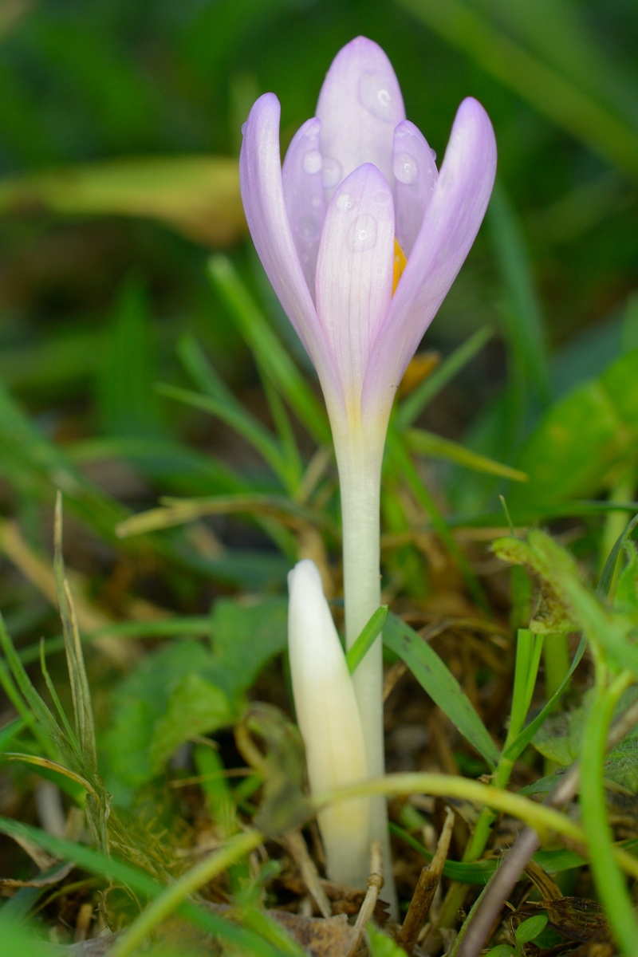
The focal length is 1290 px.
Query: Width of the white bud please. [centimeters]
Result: 0.8 centimetres
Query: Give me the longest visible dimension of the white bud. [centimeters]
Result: 4.3 centimetres
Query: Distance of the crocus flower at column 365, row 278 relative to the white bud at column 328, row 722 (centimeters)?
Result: 5.8 centimetres
